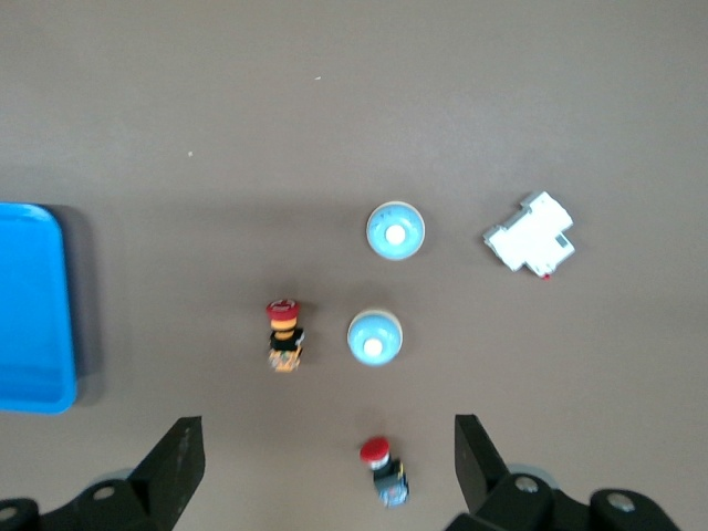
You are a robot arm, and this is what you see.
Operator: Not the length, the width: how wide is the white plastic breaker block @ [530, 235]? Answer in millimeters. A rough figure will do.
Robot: 80 mm
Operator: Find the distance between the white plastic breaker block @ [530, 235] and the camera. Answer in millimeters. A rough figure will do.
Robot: 435 mm
